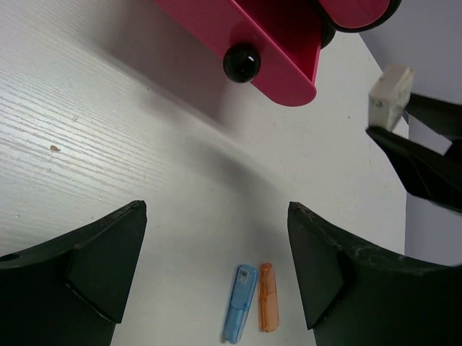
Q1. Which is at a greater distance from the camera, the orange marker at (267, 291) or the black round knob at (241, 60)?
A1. the orange marker

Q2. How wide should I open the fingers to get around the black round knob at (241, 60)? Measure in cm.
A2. 2.9 centimeters

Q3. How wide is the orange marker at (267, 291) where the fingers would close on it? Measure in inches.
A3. 0.9 inches

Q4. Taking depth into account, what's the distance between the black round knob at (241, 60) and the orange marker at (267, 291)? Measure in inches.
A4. 10.9 inches

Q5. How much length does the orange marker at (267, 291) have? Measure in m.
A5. 0.085 meters

